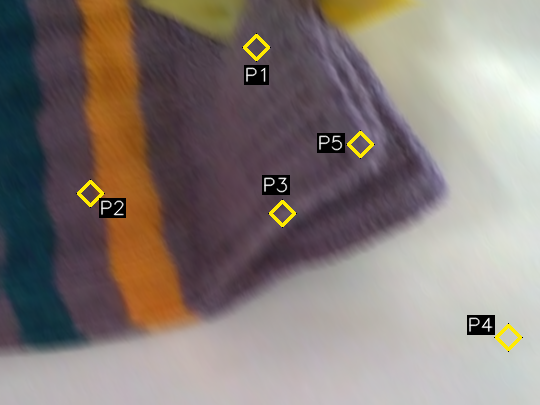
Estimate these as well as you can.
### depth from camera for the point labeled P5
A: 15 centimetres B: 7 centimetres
B

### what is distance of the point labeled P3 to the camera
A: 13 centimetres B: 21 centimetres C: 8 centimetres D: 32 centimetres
C

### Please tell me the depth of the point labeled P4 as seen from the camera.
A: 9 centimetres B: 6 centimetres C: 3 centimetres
A

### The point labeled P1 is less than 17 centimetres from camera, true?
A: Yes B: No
A

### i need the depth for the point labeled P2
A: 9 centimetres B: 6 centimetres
A

